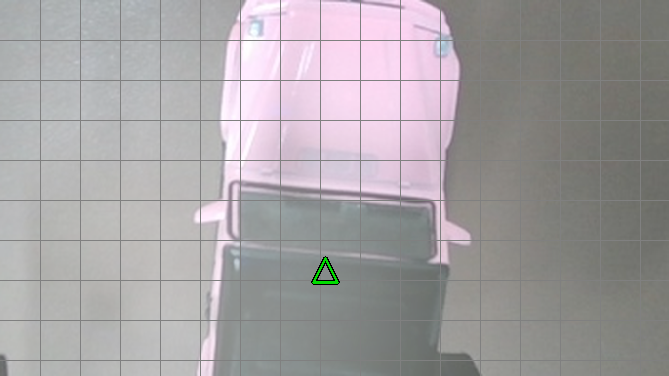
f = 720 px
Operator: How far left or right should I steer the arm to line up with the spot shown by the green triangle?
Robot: Right by 0.021 m.
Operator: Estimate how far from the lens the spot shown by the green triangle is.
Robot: 0.132 m.
